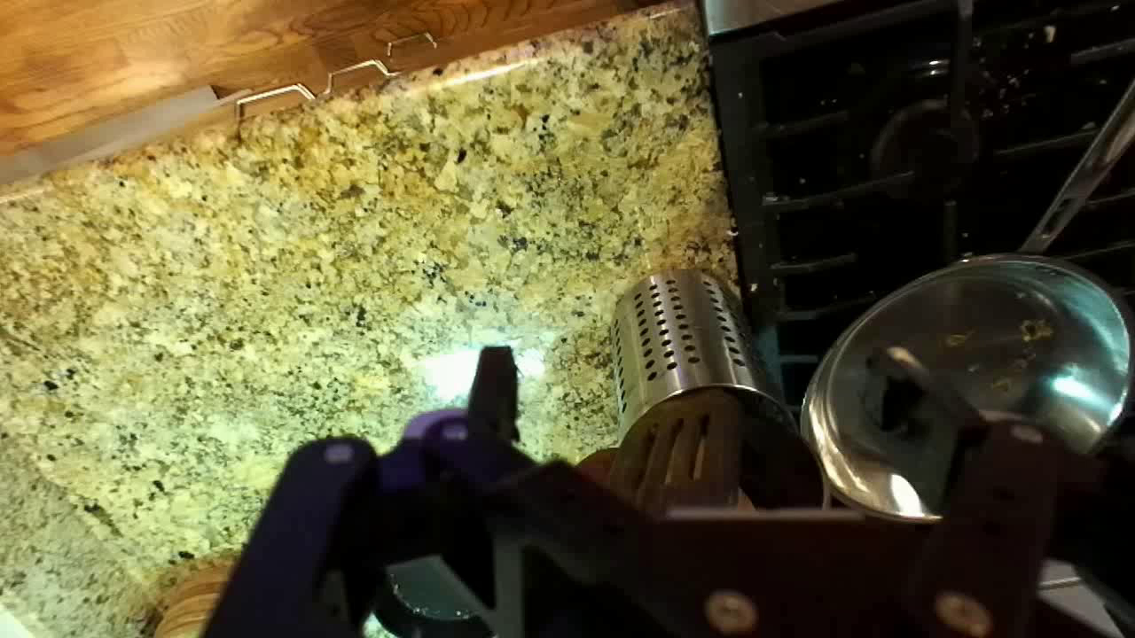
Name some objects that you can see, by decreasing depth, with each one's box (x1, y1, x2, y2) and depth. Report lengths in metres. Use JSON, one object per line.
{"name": "wooden container", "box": [155, 564, 232, 638], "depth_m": 0.735}
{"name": "stainless steel pan", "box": [802, 254, 1132, 521], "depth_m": 0.568}
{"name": "black gas stove", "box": [703, 0, 1135, 407], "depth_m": 0.519}

